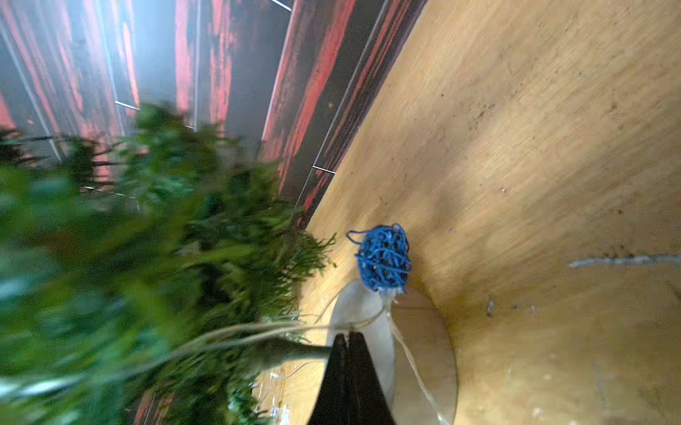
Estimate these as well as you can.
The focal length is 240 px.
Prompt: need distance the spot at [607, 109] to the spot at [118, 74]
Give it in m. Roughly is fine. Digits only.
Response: 0.55

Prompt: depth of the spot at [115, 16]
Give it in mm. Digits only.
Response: 315

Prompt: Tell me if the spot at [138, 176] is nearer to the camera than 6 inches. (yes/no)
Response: Yes

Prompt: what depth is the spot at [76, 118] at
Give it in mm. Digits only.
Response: 405

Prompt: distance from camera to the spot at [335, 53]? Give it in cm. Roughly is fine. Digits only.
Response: 37

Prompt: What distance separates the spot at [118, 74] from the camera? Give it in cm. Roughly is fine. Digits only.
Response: 36

